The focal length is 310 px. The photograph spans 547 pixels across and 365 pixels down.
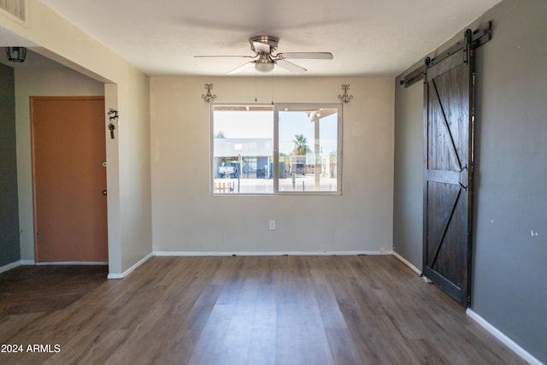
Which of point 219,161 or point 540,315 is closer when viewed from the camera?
point 540,315

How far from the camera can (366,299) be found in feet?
9.98

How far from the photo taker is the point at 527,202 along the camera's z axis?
2.10 m

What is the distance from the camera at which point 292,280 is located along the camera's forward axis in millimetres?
3555

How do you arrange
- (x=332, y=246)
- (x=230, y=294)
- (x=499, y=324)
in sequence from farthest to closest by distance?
1. (x=332, y=246)
2. (x=230, y=294)
3. (x=499, y=324)

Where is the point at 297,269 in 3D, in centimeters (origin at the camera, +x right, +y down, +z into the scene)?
(31, 110, 394)

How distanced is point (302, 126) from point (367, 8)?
7.21 ft

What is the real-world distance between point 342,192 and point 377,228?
743mm

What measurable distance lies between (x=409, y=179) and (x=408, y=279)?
4.09 ft

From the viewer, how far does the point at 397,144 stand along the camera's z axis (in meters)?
4.38

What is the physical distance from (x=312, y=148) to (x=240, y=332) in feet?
9.26

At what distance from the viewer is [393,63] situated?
3828 mm

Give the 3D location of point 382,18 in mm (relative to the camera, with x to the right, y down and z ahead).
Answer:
(923, -1390, 2633)

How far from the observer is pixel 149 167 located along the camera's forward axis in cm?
449

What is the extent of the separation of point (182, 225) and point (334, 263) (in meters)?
2.24

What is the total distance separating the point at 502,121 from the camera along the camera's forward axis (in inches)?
92.2

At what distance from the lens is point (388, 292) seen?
126 inches

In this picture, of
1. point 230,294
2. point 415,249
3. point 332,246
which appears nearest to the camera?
point 230,294

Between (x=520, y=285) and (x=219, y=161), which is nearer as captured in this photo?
(x=520, y=285)

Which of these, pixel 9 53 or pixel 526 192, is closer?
pixel 526 192

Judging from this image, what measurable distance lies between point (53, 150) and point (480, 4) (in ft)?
15.9

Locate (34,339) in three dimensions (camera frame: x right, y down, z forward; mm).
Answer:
(-1799, 1184, 2340)

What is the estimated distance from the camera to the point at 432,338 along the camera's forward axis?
2355 millimetres
